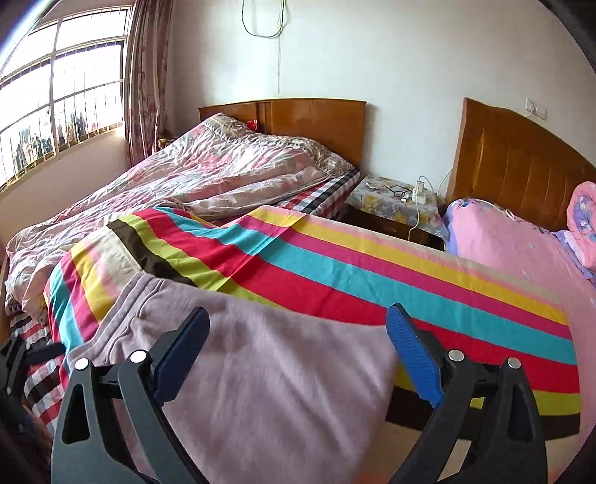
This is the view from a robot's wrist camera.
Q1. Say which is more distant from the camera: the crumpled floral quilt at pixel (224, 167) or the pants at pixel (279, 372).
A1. crumpled floral quilt

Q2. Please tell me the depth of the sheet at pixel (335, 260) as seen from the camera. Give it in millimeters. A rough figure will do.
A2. 379

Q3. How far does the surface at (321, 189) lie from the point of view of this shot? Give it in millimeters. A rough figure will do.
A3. 1122

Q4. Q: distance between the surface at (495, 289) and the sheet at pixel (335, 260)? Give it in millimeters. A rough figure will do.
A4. 317

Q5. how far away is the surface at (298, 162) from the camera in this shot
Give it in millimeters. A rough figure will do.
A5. 1215

